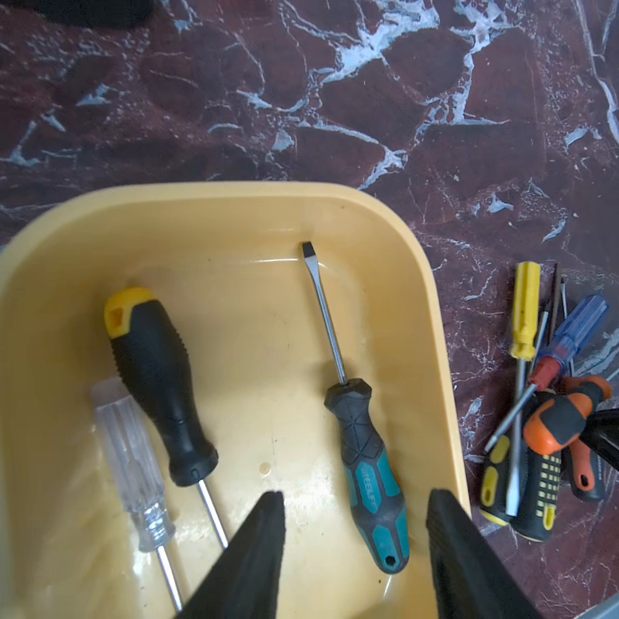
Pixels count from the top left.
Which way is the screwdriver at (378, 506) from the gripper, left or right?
right
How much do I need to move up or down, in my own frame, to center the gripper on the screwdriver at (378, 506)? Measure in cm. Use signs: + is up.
-7.9
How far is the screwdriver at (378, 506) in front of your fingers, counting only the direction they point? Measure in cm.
5.5
